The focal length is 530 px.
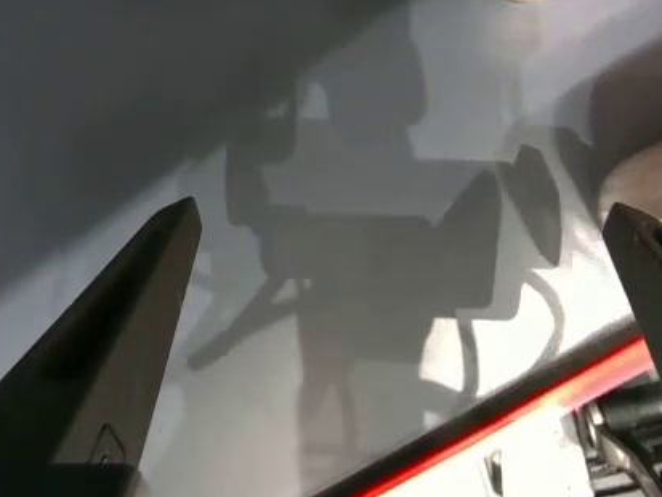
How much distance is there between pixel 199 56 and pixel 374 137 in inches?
3.08

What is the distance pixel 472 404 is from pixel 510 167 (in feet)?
0.30

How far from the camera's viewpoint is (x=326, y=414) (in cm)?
21.7

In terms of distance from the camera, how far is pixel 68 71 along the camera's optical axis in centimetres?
22.6

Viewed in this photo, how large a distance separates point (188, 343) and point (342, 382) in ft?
0.22

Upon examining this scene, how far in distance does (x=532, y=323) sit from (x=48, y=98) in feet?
0.72

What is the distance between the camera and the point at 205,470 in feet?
0.76

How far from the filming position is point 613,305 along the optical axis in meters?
0.19

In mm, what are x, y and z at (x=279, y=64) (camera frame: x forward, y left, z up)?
(208, 20, 72)

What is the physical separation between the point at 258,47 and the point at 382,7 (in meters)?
0.05

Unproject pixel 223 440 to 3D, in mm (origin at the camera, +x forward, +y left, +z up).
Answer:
(228, 45, -82)

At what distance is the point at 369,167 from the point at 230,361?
100 mm

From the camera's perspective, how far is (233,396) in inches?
8.87

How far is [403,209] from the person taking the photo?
202mm

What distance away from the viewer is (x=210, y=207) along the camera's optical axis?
0.725 feet

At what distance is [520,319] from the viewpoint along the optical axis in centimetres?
19.6

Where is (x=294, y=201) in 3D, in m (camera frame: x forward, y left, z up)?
(0.212, 0.014, 0.019)

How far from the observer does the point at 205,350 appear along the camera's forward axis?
0.23m
